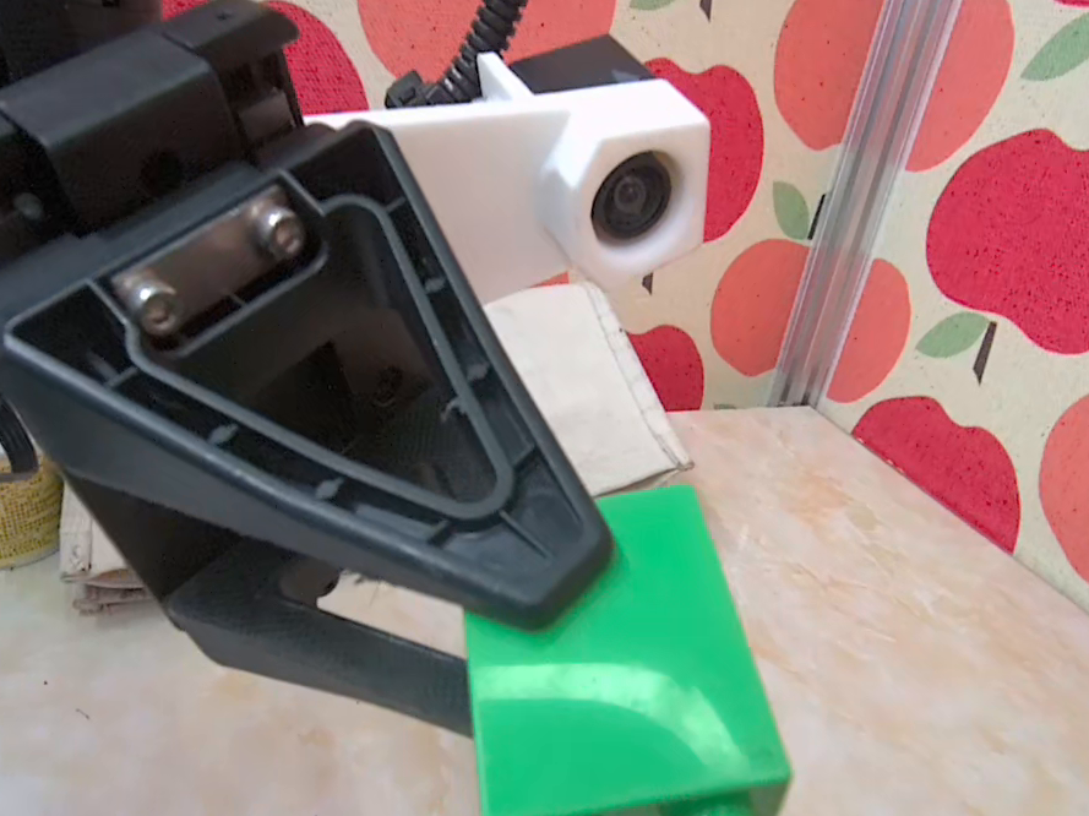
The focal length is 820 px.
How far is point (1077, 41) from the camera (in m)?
0.574
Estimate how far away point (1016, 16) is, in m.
0.610
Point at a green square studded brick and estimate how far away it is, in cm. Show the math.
Pixel: (624, 721)
Edges: (478, 756), (762, 687)
Size in the image = sqrt((762 - 478)^2 + (756 - 687)^2) = 292 px
Actual size ≈ 3.2 cm
Distance = focal length * actual size / size in the image = 820 * 3.2 / 292 = 9.0 cm
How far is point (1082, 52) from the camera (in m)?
0.570
